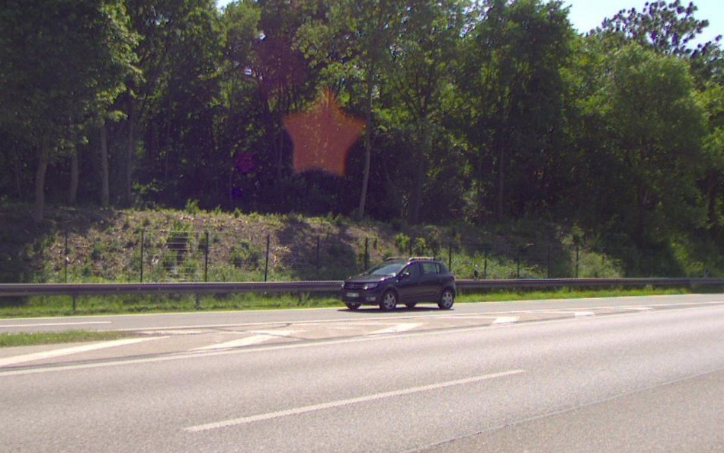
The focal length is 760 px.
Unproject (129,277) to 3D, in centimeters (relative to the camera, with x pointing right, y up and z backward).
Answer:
(-811, -171, -2554)

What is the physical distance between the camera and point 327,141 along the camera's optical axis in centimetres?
5480

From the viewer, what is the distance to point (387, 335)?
15.2 m

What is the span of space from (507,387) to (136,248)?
20.7 metres

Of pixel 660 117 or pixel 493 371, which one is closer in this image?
pixel 493 371

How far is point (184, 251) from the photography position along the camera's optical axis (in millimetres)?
28575

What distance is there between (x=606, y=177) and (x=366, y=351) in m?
53.3

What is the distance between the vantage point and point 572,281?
119ft

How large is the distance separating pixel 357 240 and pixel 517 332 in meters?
19.5

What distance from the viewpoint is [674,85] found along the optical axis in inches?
2094

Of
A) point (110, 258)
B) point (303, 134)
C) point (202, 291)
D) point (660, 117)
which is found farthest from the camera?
point (303, 134)

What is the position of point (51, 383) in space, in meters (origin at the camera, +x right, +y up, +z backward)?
(-3.58, -1.75, -8.26)

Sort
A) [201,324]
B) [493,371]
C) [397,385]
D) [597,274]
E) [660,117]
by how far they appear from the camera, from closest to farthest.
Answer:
[397,385]
[493,371]
[201,324]
[597,274]
[660,117]

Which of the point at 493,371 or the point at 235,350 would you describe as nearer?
the point at 493,371

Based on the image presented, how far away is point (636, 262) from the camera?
1937 inches

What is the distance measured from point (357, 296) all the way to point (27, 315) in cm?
993

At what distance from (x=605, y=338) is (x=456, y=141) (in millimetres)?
42194

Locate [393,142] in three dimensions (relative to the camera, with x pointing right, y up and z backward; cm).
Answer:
(200, 548, -5372)

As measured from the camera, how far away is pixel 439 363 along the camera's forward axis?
11347 millimetres

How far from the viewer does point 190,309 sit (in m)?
21.5

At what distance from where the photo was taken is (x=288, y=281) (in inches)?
964

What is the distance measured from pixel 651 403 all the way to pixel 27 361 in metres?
7.77

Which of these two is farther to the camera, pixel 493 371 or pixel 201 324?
pixel 201 324
